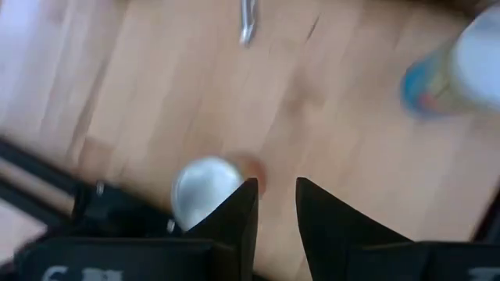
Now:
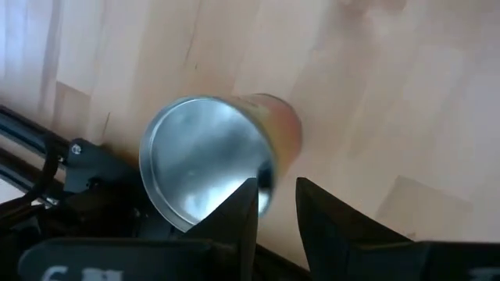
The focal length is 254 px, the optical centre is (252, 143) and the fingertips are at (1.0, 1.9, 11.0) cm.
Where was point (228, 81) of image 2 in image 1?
[218, 144]
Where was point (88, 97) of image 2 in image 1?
[111, 151]
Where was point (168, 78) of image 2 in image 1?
[176, 140]
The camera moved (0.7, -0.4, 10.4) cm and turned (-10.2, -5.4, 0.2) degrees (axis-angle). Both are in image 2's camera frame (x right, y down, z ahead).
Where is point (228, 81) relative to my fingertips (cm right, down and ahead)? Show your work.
Same point in image 1: (218, 144)
Lens distortion: small
Corrected for the turn = (218, 144) rotated by (10.2, 5.4, -0.2) degrees = (242, 99)
Disparity in y = 99 - 81 = 18 px
Pixels from centre = 99 - 143 = -44 px
Depth = (focal length * move down - pixels from centre * move ahead) / disparity = (254 * (-0.4) - (-44) * 10.4) / 18 = (-101.6 - (-457.6)) / 18 = 356 / 18 = 19.8 cm
Right of the camera = (x - centre x) * depth / focal length = (228 - 252) * 19.8 / 254 = -1.9 cm
Down from the camera = (y - centre y) * depth / focal length = (81 - 143) * 19.8 / 254 = -4.8 cm
From the fingertips = (right, down, depth) - fingertips = (-1.9, -4.8, 19.8) - (1.0, 1.9, 11.0) = (-2.9, -6.7, 8.8) cm
Would closing now pinch that exact spot? no
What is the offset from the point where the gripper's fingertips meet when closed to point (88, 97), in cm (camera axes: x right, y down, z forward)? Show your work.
Same point in image 1: (111, 151)
Lens distortion: small
Corrected for the turn = (111, 151) rotated by (10.2, 5.4, -0.2) degrees = (140, 107)
Disparity in x = 140 - 88 = 52 px
Pixels from centre = 140 - 252 = -112 px
Depth = (focal length * move right - pixels from centre * move ahead) / disparity = (254 * 0.7 - (-112) * 10.4) / 52 = (177.8 - (-1164.8)) / 52 = 1342.6 / 52 = 25.8 cm
Right of the camera = (x - centre x) * depth / focal length = (88 - 252) * 25.8 / 254 = -16.7 cm
Down from the camera = (y - centre y) * depth / focal length = (97 - 143) * 25.8 / 254 = -4.7 cm
From the fingertips = (right, down, depth) - fingertips = (-16.7, -4.7, 25.8) - (1.0, 1.9, 11.0) = (-17.7, -6.6, 14.8) cm
Would closing now pinch that exact spot? no
